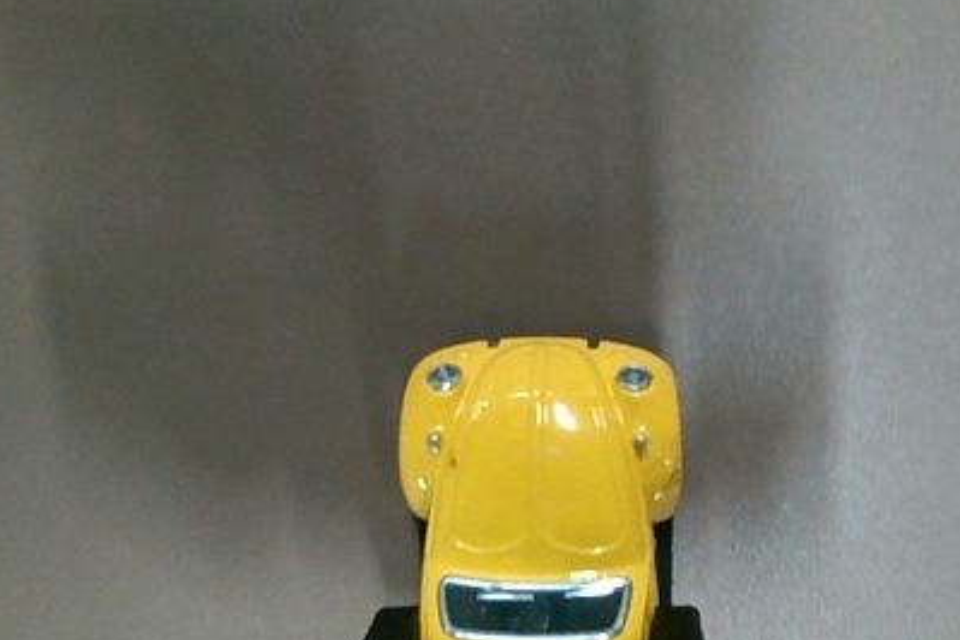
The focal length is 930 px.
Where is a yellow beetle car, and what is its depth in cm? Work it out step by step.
Location: (537, 451)
Endpoints: (422, 611), (653, 611)
Apparent size = 653 - 422 = 231 px
Real size: about 3.2 cm
Depth = focal length * real size / apparent size = 930 * 3.2 / 231 = 12.9 cm
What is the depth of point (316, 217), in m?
0.166
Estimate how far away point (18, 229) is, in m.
0.167
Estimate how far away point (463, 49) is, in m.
0.162
